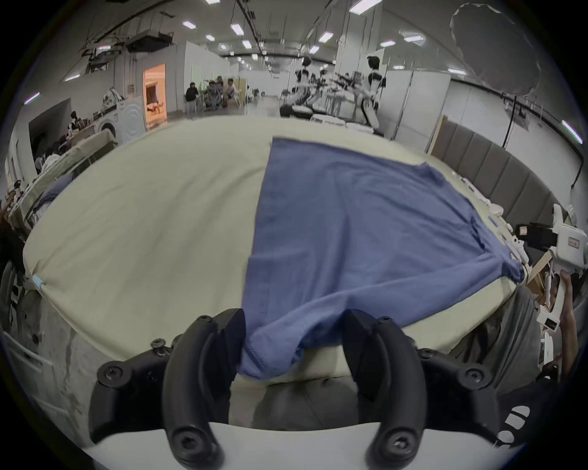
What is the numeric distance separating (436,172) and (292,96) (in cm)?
384.3

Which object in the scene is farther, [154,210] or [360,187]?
[360,187]

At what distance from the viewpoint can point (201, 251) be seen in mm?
161

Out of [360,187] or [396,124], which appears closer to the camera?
[360,187]

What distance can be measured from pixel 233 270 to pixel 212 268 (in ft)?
0.069

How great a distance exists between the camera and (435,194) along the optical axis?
0.349 metres

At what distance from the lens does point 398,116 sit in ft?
8.336

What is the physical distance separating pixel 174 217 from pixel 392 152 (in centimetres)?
80.8

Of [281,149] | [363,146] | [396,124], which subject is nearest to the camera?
[281,149]

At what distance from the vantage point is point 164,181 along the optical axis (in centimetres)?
24.7

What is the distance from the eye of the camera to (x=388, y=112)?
2820 millimetres

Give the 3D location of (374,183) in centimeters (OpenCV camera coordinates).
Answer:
(15.6, -10.2, 30.7)

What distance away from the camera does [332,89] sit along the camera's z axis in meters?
3.434

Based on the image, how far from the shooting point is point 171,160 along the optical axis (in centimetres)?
31.5

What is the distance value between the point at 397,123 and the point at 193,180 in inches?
154.24

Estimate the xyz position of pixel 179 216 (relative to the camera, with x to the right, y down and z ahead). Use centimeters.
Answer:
(-14.5, -2.4, 18.9)

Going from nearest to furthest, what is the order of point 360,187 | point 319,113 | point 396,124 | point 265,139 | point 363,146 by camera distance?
point 360,187 < point 265,139 < point 363,146 < point 396,124 < point 319,113

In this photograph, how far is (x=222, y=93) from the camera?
4.375 metres

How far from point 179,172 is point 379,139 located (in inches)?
39.44

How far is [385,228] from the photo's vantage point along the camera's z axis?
22.2 cm

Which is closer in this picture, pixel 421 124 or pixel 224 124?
pixel 224 124

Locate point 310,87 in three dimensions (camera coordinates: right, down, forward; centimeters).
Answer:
(34.7, -313.9, 280.2)

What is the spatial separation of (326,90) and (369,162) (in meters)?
4.870
